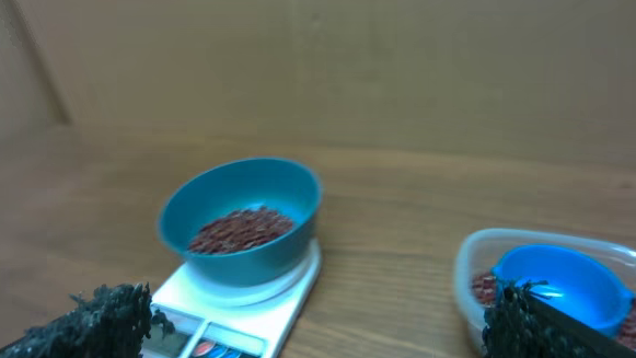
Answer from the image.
Q: What's the distance from my viewpoint to the point at (50, 171) in centimetres? Answer in JSON.
A: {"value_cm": 72.0}
Q: Distance of the point at (297, 198) from the lens in centimetres? Answer in JSON.
A: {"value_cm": 42.5}
Q: Is the point at (46, 117) out past 47 centimetres from the camera? Answer in JSON.
A: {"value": true}
Q: Distance of the point at (177, 117) from the lens in centimetres? Answer in JSON.
A: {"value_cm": 79.5}
Q: How far into the scene is the point at (447, 46), counting from the camera in centimetres? Answer in JSON.
A: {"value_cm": 52.5}
